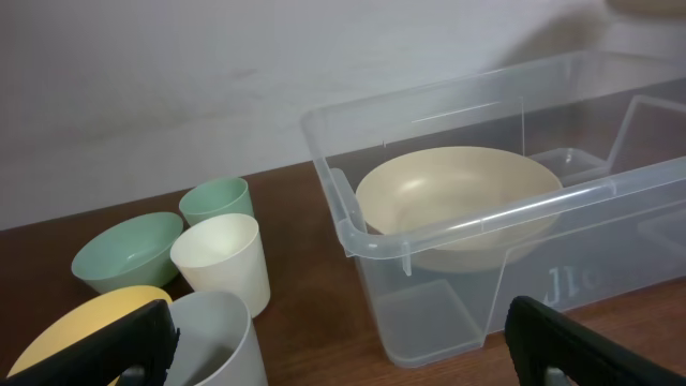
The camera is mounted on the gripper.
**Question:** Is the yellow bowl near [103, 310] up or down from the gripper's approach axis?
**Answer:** down

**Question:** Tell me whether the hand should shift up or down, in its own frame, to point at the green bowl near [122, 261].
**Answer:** down

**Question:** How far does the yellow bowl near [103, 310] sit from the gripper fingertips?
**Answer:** roughly 31.7cm

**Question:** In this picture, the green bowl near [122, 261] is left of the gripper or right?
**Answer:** left

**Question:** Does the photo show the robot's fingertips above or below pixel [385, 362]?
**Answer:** above

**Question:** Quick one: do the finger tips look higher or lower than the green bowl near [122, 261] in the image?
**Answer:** lower

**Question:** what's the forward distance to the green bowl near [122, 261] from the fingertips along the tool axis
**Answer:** roughly 28.2cm

